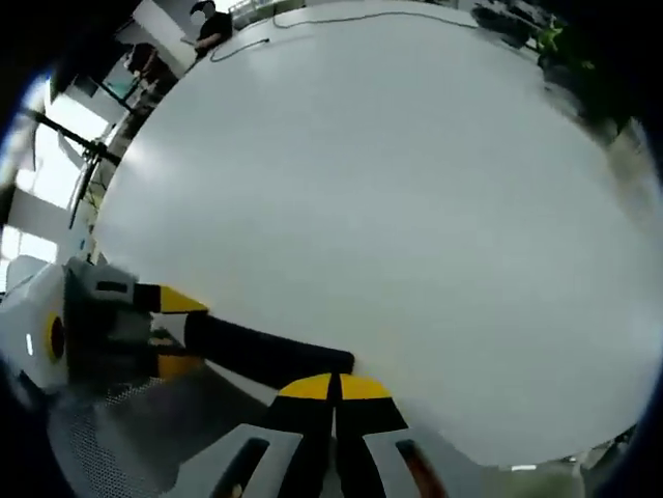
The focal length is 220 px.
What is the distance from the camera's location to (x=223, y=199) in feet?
0.626

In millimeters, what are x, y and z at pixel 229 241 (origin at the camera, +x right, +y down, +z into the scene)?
(-90, -24, 178)

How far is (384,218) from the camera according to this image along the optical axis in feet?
0.480

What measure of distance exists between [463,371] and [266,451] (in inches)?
4.96

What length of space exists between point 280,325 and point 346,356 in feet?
0.175

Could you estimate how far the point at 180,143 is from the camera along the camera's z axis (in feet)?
0.836

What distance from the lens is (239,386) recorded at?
145mm

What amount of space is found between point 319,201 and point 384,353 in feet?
0.386

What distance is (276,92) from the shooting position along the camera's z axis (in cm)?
21.4

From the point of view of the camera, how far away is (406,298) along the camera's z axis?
0.133 meters

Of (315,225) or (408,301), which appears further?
(315,225)

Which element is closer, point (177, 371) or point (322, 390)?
point (322, 390)

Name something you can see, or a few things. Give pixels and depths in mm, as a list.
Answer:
- remote (269,351): 140 mm

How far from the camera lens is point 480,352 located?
11.2 cm

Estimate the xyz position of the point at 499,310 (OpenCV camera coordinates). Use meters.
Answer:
(0.113, 0.029, 0.114)

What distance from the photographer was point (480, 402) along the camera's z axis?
0.340 ft

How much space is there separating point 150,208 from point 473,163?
40.4 cm
